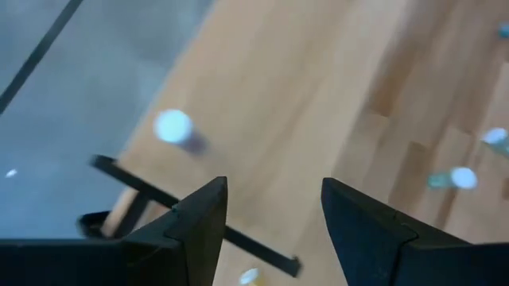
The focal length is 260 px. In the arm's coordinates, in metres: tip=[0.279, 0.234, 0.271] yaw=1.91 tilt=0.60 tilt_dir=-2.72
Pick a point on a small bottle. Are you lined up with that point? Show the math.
Small bottle: at (460, 178)
Spot straight below the gripper: (276, 201)
Gap right in the picture: about 0.235 m
Gap up in the picture: about 0.029 m
Picture right, in the arm's axes = (cos(yaw), sin(yaw)) = (cos(1.91), sin(1.91)) = (-0.333, 0.943)
Picture up, in the arm's axes = (-sin(yaw), cos(yaw)) = (-0.943, -0.333)
Move = gap right * picture right + gap up * picture up = 0.235 * (-0.333, 0.943) + 0.029 * (-0.943, -0.333) = (-0.106, 0.212) m
Target = tip + move = (0.279, 0.234) + (-0.106, 0.212) = (0.173, 0.446) m
Distance to move = sqrt((-0.106)^2 + 0.212^2) = 0.237 m
Lined up (within 0.02 m)? 0.237 >= 0.02, so no
